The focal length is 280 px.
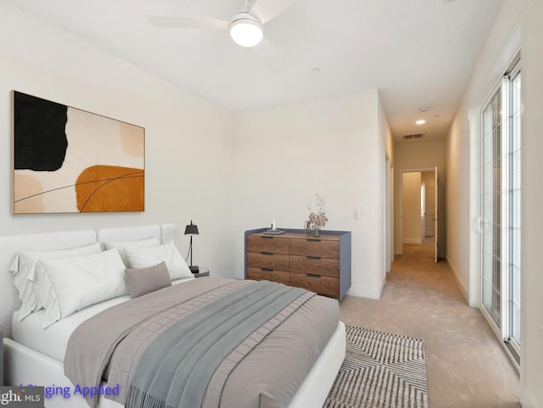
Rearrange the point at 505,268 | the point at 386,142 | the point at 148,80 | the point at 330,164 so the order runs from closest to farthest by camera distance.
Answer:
the point at 505,268 → the point at 148,80 → the point at 330,164 → the point at 386,142

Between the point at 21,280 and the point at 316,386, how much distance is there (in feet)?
7.04

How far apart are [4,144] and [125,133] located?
0.98 metres

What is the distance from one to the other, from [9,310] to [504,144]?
417 cm

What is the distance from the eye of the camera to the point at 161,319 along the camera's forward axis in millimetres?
1672

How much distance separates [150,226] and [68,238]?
81 centimetres

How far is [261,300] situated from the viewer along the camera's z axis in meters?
1.97

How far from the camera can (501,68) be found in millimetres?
2307

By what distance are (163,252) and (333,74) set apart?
2.69 m

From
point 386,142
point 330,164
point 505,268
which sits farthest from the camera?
point 386,142

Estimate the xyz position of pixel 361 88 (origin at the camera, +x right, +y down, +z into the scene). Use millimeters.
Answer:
(1184, -1517, 3569)

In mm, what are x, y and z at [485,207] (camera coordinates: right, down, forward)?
(2462, 44, 3060)

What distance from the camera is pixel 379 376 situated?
197 cm

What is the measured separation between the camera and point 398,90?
3.61m

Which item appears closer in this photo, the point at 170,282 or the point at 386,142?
the point at 170,282

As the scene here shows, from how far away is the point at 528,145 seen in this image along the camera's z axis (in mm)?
1579

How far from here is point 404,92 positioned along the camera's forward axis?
145 inches

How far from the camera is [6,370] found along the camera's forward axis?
6.34ft

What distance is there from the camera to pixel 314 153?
13.2ft

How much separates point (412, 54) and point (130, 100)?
300cm

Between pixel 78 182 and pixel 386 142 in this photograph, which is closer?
pixel 78 182

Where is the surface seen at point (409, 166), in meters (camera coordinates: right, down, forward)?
(3.50, -0.94, 6.80)

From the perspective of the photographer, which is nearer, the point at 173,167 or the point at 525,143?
the point at 525,143
